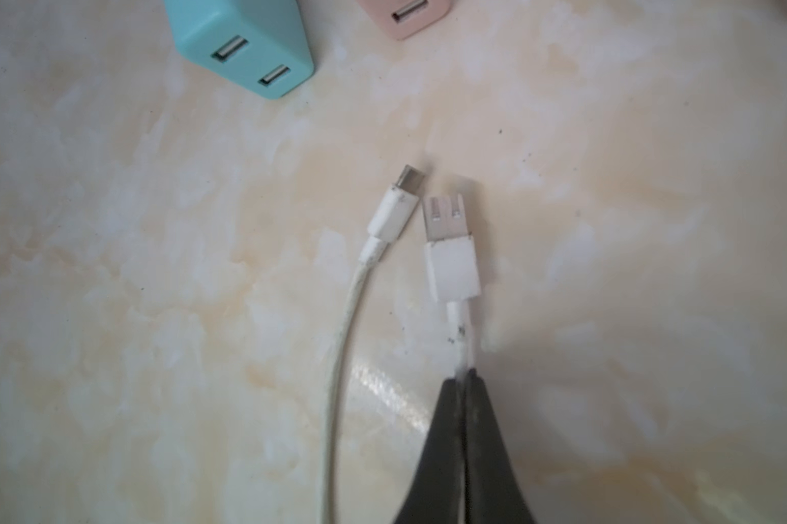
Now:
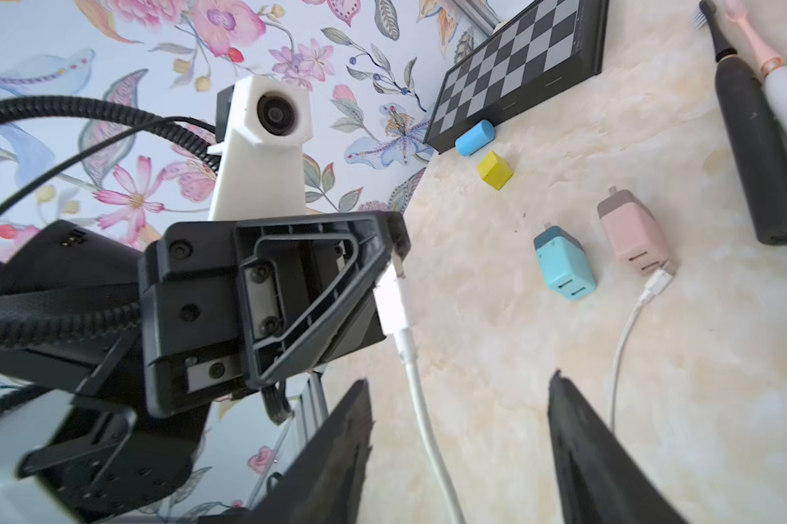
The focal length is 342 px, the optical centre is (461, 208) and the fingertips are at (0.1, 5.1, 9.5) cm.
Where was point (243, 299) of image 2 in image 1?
out of view
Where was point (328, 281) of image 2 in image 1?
out of view
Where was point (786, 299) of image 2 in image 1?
[625, 62]
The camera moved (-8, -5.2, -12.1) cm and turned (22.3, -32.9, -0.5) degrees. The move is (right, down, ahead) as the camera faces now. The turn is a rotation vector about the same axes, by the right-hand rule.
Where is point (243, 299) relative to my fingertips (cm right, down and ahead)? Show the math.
In image 1: out of view, so can't triangulate
Estimated depth ≈ 13.2 cm
Right of the camera ≈ -8.4 cm
Down from the camera ≈ 3.3 cm
From the fingertips = (right, down, depth) − fingertips = (-8.4, 3.3, 13.2) − (0.1, 5.1, 9.5) = (-8.5, -1.8, 3.7) cm
Would the fingertips close on that exact spot? no
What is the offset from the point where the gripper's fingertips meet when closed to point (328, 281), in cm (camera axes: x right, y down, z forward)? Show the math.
In image 1: out of view, so can't triangulate
Estimated depth ≈ 15.1 cm
Right of the camera ≈ -5.9 cm
Down from the camera ≈ 3.0 cm
From the fingertips = (right, down, depth) − fingertips = (-5.9, 3.0, 15.1) − (0.1, 5.1, 9.5) = (-6.0, -2.1, 5.6) cm
Would the fingertips close on that exact spot? no
